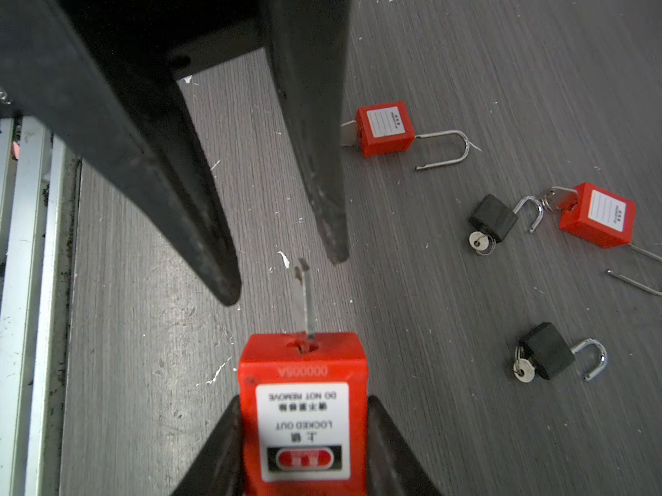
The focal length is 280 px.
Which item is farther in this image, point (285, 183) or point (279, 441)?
point (285, 183)

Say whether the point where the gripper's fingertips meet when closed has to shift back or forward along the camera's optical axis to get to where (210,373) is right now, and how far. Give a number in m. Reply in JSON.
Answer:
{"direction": "forward", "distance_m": 0.116}

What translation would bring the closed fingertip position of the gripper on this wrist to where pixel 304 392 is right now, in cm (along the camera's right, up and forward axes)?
(0.2, 1.2, -1.3)

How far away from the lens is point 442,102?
0.30 meters

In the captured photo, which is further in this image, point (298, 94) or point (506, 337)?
point (506, 337)

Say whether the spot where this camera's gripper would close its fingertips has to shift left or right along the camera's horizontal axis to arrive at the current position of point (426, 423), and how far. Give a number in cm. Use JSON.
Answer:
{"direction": "right", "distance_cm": 8.3}

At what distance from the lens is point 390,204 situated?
0.26 metres

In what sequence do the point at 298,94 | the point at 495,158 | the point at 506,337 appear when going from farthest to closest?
the point at 495,158
the point at 506,337
the point at 298,94

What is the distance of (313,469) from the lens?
0.08m

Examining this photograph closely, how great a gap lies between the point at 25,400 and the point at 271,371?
25.3 cm

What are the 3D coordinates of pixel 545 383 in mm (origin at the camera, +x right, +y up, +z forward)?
(171, -102, 241)

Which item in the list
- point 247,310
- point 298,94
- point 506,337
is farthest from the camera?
point 506,337

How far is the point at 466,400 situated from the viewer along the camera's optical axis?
229 millimetres

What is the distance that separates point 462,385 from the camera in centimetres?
23.2

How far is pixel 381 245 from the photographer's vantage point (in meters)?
0.25

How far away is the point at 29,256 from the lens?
21.1 centimetres

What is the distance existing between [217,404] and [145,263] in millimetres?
124

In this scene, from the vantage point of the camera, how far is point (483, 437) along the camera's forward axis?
22.4cm

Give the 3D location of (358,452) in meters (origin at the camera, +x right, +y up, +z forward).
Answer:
(0.006, -0.047, 0.069)

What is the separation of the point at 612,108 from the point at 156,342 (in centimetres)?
49.2

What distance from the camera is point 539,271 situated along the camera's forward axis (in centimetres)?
26.5

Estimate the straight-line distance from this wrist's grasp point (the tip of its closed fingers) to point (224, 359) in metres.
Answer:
0.14

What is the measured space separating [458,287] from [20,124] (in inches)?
17.05

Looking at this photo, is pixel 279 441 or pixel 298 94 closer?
pixel 298 94

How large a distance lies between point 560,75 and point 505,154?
0.394ft

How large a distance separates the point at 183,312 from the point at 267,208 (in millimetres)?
109

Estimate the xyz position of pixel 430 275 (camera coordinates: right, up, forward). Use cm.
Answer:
(8.5, -2.2, 25.2)
